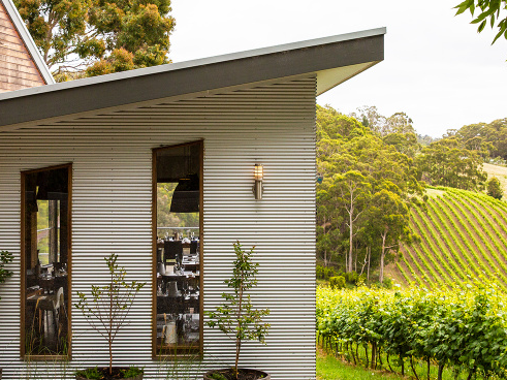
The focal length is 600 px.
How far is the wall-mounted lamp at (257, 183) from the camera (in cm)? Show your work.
Endpoints: (259, 162), (257, 200)
Physical size ≈ 35.7 cm
Size in the image = √((259 - 257)² + (200 - 162)²) = 38 px
Distance = focal length × physical size / size in the image = 600 × 35.7 / 38 = 563.7 cm
